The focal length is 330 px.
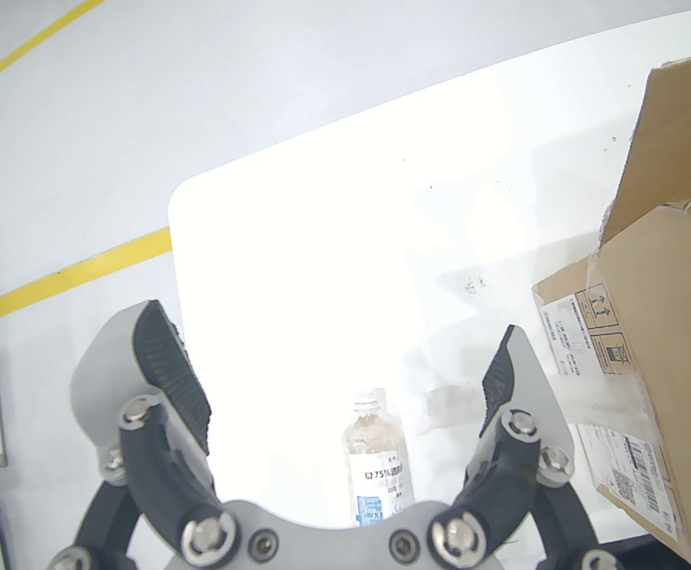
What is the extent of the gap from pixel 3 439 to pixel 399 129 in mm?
1910

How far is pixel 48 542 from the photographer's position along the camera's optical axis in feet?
3.62

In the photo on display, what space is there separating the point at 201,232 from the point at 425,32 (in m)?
1.14

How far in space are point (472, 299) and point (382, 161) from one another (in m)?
0.22

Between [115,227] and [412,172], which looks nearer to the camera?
[412,172]

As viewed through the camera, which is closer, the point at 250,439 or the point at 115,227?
the point at 250,439

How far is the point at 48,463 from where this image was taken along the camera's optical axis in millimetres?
1170

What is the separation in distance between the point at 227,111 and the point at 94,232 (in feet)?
2.41

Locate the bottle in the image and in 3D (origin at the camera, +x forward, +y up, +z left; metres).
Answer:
(378, 455), at (0.335, -0.179, -0.035)

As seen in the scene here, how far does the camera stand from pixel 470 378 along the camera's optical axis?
0.39m

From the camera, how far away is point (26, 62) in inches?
63.34

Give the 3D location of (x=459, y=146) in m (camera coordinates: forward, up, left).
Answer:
(0.444, 0.179, -0.148)

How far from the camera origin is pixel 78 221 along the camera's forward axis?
1.34 meters

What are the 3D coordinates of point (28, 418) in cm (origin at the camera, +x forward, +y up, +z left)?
(122.9, -54.6, 131.8)

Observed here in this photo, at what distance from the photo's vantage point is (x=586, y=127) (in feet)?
1.36

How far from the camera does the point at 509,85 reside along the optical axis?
0.44 meters

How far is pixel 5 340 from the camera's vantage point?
1328 mm

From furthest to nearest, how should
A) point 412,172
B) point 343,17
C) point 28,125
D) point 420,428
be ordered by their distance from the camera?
point 28,125 → point 343,17 → point 412,172 → point 420,428
